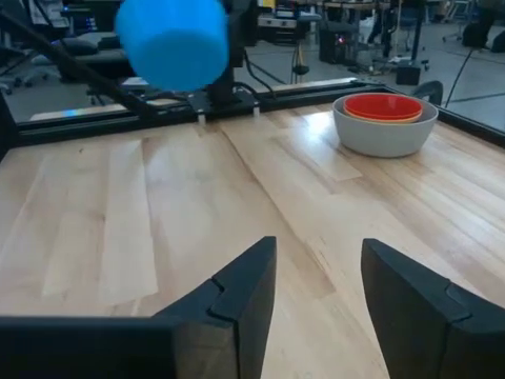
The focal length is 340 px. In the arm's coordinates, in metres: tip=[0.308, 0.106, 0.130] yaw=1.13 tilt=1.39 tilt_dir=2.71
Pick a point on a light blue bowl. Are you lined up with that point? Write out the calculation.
Light blue bowl: pixel (172, 31)
Where the gripper would land if lowered straight down: below the image
Gap right in the image ≈ -0.123 m
Gap up in the image ≈ 0.266 m
Image right, in the arm's axes = (cos(yaw), sin(yaw)) = (cos(1.13), sin(1.13)) = (0.427, 0.904)
Image up, in the arm's axes = (-sin(yaw), cos(yaw)) = (-0.904, 0.427)
Move = gap right * image right + gap up * image up = -0.123 * (0.427, 0.904) + 0.266 * (-0.904, 0.427) = (-0.293, 0.002) m
Goal = tip + move = (0.308, 0.106) + (-0.293, 0.002) = (0.015, 0.108) m
Distance to move = sqrt((-0.293)^2 + 0.002^2) = 0.293 m
Lined up (within 0.02 m)? 0.293 >= 0.02, so no
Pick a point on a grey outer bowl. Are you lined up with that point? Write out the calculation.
Grey outer bowl: pixel (379, 140)
Where the gripper would land if lowered straight down: below the image
Gap right in the image ≈ 0.108 m
Gap up in the image ≈ 0.374 m
Image right, in the arm's axes = (cos(yaw), sin(yaw)) = (cos(1.13), sin(1.13)) = (0.427, 0.904)
Image up, in the arm's axes = (-sin(yaw), cos(yaw)) = (-0.904, 0.427)
Move = gap right * image right + gap up * image up = 0.108 * (0.427, 0.904) + 0.374 * (-0.904, 0.427) = (-0.292, 0.257) m
Goal = tip + move = (0.308, 0.106) + (-0.292, 0.257) = (0.016, 0.363) m
Distance to move = sqrt((-0.292)^2 + 0.257^2) = 0.389 m
Lined up (within 0.02 m)? 0.389 >= 0.02, so no
